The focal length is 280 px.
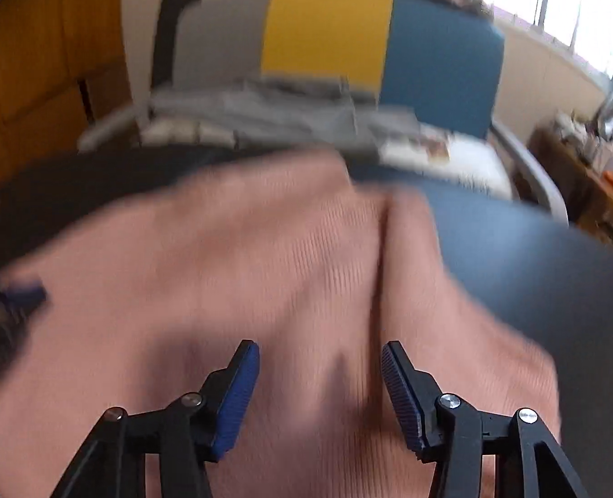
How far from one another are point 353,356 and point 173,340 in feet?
0.360

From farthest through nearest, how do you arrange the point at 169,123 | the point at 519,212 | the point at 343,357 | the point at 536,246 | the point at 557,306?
the point at 169,123
the point at 519,212
the point at 536,246
the point at 557,306
the point at 343,357

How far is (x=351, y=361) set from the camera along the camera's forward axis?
0.470 feet

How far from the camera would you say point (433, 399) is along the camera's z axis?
0.074 metres

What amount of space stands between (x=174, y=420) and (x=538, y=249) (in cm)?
41.7

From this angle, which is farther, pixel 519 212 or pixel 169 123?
pixel 169 123

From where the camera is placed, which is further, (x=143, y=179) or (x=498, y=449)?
(x=143, y=179)

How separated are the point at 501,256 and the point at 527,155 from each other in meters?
0.532

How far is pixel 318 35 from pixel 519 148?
0.660 metres

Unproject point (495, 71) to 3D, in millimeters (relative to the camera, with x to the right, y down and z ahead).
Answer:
(579, -581, 595)

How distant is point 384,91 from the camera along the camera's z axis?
0.720 meters

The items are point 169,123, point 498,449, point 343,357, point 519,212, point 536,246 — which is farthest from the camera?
point 169,123

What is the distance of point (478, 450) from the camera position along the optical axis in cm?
4.7

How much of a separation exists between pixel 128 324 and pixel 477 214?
39.4 centimetres

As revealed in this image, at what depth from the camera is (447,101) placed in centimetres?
69.1

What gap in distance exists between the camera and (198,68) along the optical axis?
0.786 m

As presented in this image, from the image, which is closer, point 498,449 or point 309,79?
point 498,449

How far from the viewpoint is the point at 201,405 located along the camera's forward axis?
69 mm

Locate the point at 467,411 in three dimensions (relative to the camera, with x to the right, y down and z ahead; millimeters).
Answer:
(48, 48, 62)

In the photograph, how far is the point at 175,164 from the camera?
1.191 ft

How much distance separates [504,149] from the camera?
2.014ft

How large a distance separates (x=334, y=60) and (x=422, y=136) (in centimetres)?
36.4

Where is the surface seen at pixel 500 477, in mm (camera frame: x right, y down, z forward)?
(58, 68, 46)
